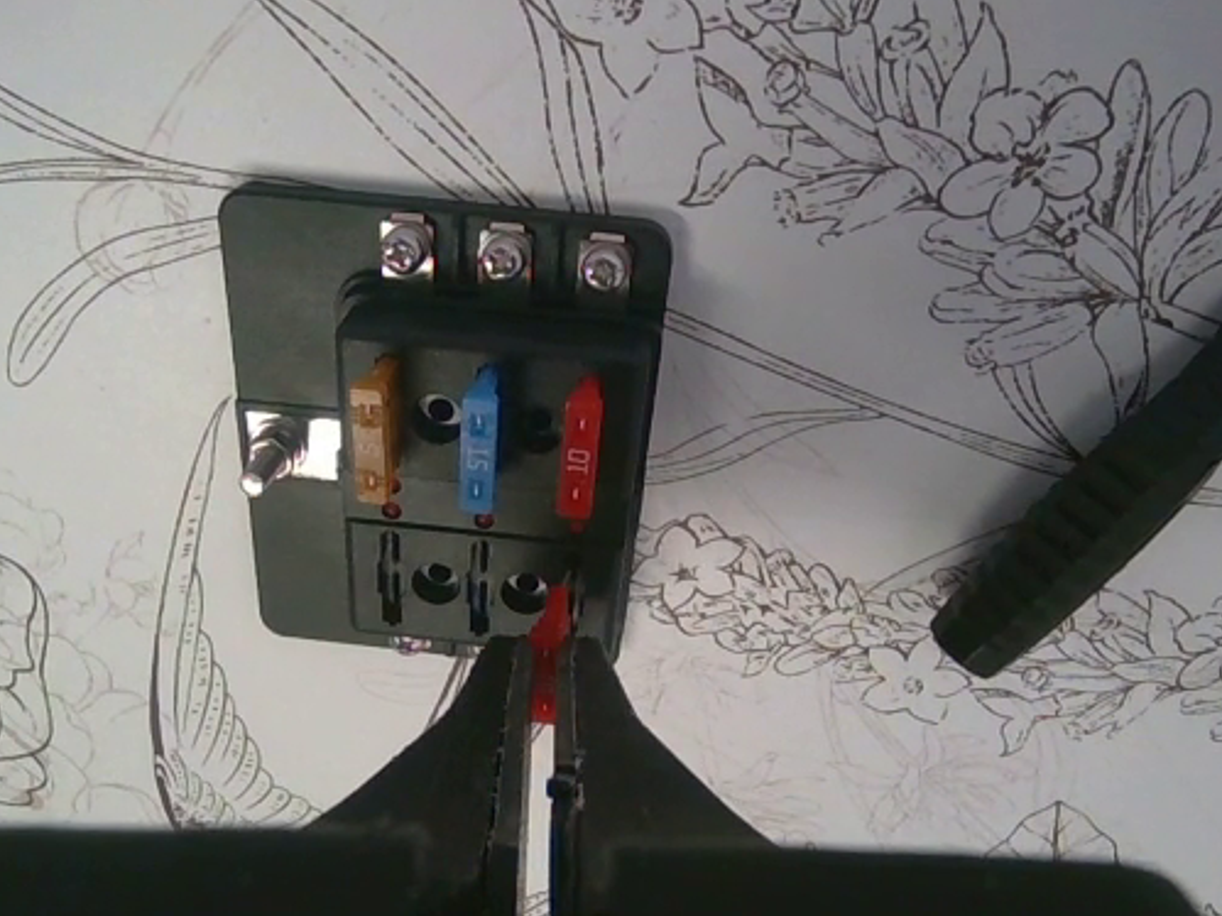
- Measure the width of the fuse box from the image. Use a full sentence.
- The real width of the fuse box is roughly 7.0 centimeters.
- Give me the direct distance from the red fuse at [581, 422] to the tiny blue fuse at [478, 429]. Use a full sentence.
- The 3D distance between the red fuse at [581, 422] and the tiny blue fuse at [478, 429] comes to 1.6 centimeters.
